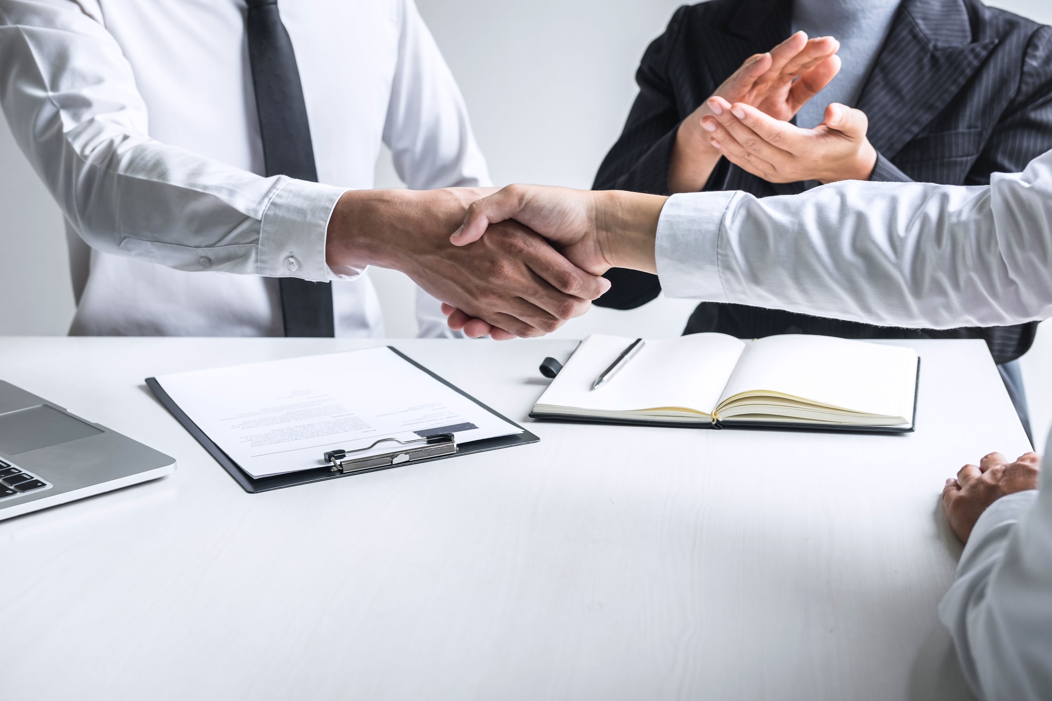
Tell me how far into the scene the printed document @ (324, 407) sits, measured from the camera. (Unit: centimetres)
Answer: 94.3 centimetres
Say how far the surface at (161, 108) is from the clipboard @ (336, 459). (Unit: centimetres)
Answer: 55.9 centimetres
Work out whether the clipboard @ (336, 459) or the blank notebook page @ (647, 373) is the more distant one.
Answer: the blank notebook page
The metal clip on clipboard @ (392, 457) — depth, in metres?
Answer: 0.853 metres
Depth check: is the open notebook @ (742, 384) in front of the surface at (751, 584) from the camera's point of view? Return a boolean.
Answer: false
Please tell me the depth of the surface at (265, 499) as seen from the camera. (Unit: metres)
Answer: 0.811 metres
